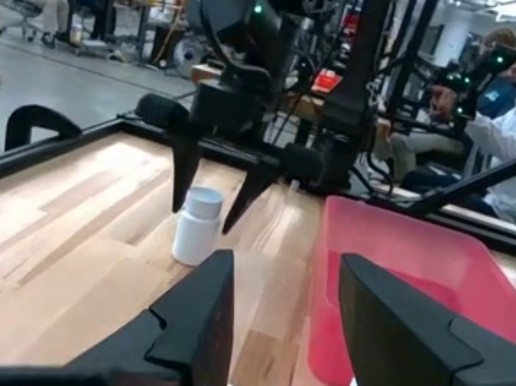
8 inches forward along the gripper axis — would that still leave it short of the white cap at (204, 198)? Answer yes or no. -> Yes
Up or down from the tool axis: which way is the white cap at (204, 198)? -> Move the gripper down.
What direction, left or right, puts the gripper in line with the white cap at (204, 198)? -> Looks like left.
